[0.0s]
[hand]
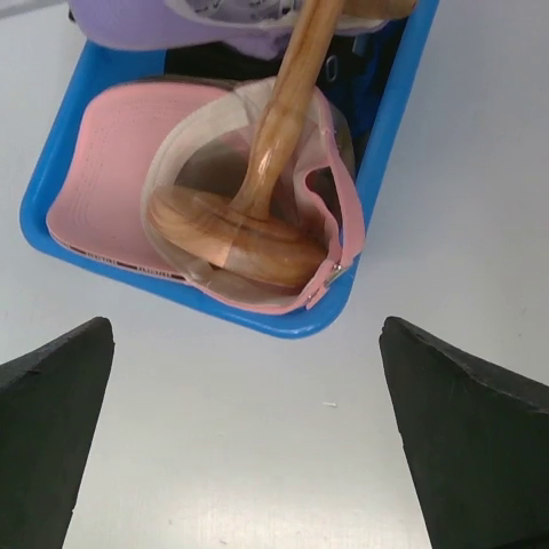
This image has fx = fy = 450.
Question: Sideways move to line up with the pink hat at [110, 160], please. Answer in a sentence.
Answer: Measured sideways from the fingers, the position of the pink hat at [110, 160] is 12.4cm left.

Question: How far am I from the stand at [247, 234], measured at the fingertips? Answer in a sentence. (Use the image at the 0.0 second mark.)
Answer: The straight-line distance between the gripper tips and the stand at [247, 234] is 16.9cm.

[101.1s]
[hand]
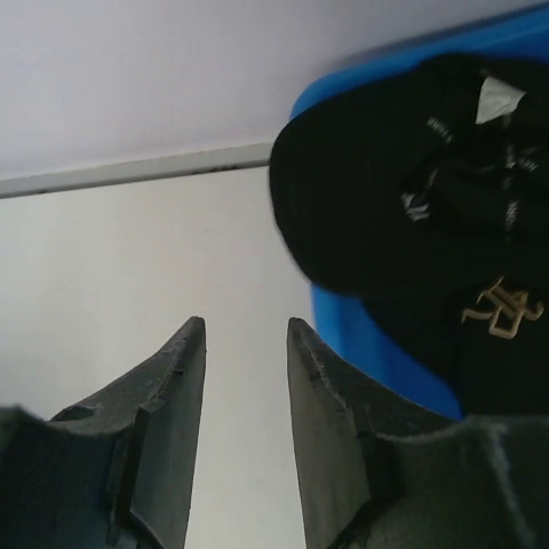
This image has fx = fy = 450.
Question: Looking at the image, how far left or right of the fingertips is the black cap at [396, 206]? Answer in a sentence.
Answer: Taken left-right from the claw, the black cap at [396, 206] is located 10.8cm right.

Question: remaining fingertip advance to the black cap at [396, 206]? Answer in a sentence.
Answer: The approach depth from the fingertips to the black cap at [396, 206] is about 15.9cm.

